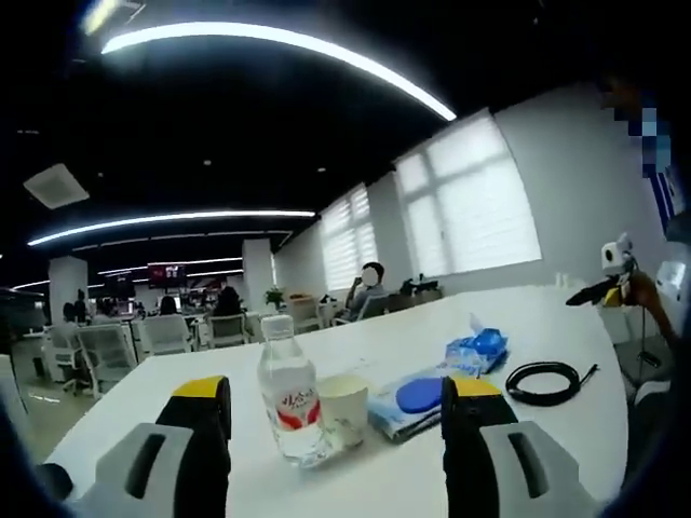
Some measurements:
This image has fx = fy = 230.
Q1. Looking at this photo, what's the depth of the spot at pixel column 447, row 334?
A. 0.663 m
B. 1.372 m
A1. A. 0.663 m

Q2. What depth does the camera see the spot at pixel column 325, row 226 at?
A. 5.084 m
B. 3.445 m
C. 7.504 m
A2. A. 5.084 m

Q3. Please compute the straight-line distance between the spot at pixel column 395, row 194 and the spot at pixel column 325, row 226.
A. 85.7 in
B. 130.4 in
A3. A. 85.7 in

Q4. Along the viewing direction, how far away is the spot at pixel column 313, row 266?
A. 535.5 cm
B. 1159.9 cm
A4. A. 535.5 cm

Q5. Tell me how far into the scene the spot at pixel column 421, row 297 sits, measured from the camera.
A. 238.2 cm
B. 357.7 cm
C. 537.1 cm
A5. A. 238.2 cm

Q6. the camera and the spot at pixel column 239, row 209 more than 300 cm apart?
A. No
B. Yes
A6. B. Yes

